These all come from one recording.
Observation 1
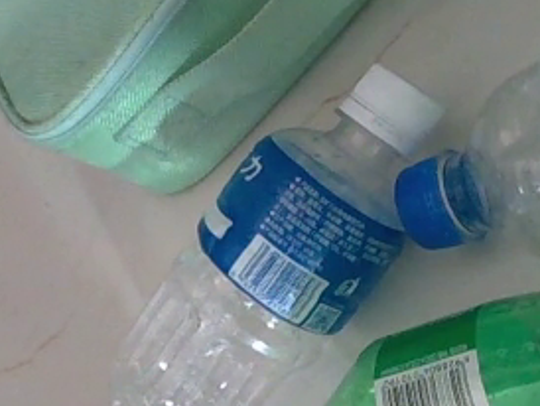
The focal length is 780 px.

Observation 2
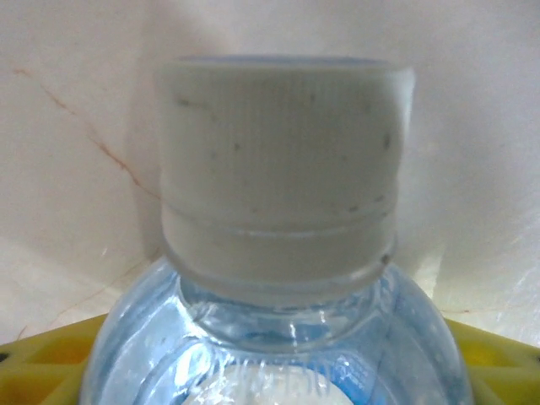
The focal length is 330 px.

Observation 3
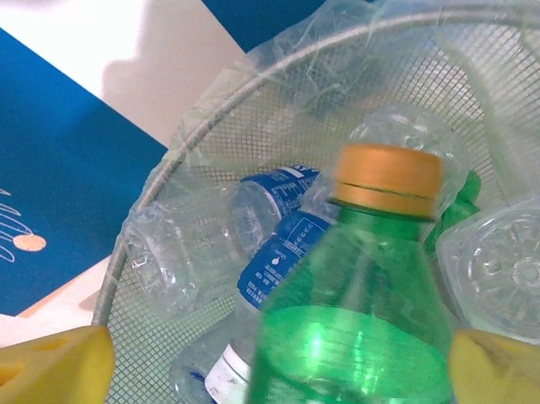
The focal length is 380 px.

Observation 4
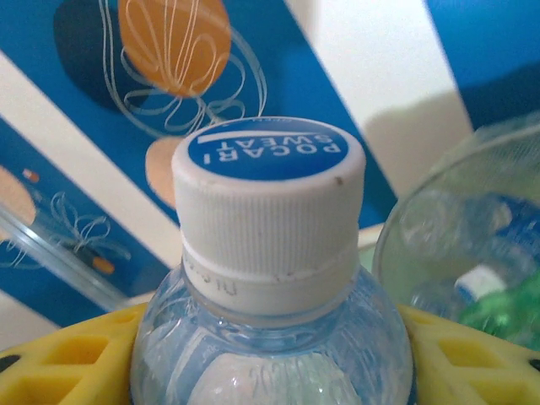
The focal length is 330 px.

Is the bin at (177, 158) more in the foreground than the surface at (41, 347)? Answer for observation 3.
no
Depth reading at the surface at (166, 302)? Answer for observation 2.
8 cm
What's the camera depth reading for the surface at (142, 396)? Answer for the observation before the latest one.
19 cm
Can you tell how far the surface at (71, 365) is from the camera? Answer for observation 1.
39 cm
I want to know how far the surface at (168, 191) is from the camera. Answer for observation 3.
23 cm
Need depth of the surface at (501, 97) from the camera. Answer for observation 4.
39 cm
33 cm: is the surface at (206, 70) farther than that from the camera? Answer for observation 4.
yes
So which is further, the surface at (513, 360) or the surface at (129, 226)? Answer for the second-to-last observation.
the surface at (129, 226)
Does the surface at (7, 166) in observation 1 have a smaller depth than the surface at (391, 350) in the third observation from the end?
no
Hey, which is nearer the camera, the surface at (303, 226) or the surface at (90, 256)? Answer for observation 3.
the surface at (303, 226)
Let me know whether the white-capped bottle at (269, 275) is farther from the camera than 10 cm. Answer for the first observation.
yes
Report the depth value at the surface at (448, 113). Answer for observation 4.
41 cm
